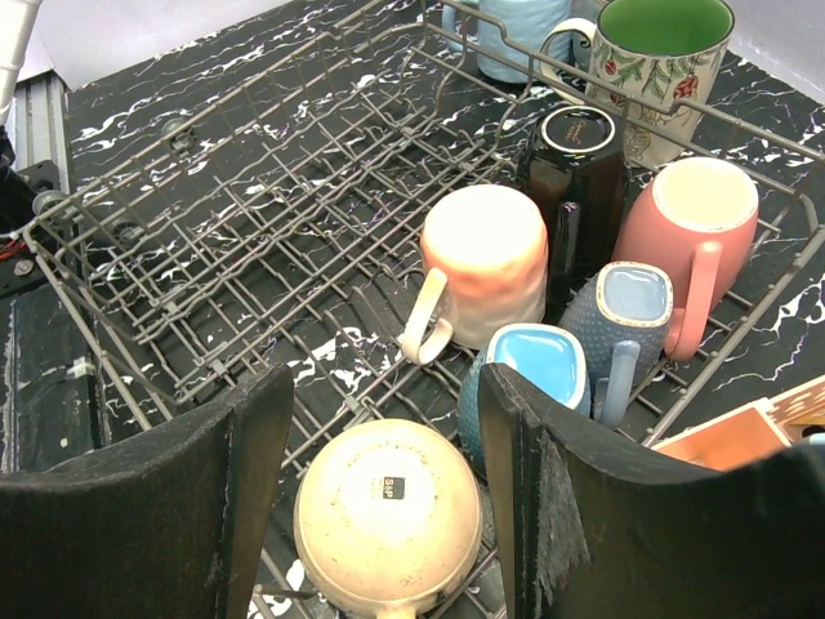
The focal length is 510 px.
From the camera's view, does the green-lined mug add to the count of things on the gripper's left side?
no
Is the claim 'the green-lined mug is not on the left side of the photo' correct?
yes
